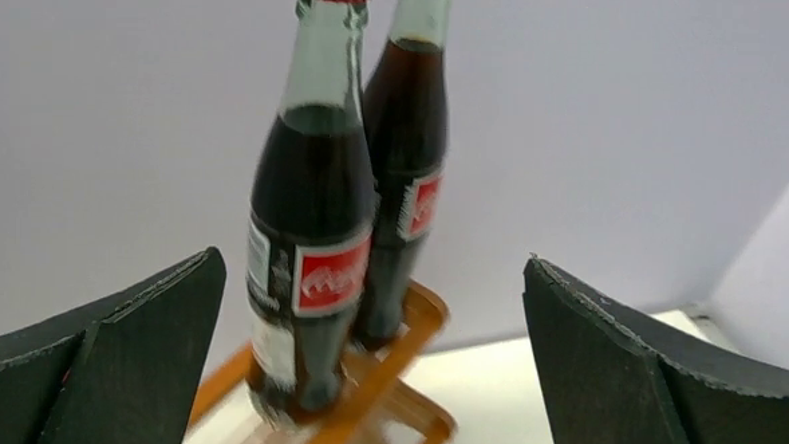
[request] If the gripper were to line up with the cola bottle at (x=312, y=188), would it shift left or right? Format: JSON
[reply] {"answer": "left"}
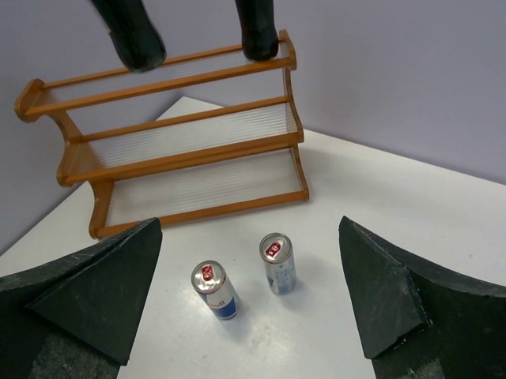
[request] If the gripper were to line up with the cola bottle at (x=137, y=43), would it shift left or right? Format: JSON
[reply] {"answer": "left"}
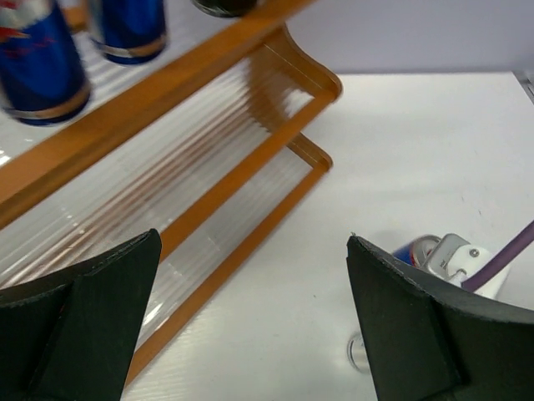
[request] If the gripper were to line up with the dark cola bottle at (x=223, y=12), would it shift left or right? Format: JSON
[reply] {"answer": "left"}
